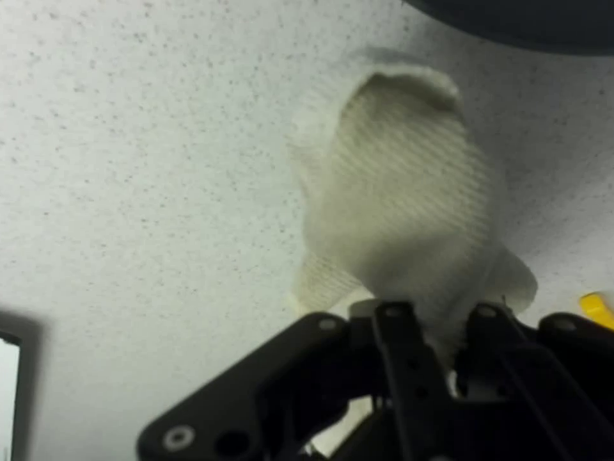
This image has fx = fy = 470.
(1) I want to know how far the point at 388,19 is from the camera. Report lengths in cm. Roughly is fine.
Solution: 17 cm
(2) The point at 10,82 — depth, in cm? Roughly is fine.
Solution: 21 cm
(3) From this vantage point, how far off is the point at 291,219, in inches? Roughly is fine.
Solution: 10 in
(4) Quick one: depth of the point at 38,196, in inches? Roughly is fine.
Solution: 10 in
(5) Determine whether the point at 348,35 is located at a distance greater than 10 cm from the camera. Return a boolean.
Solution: true
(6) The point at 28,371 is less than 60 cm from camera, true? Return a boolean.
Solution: true
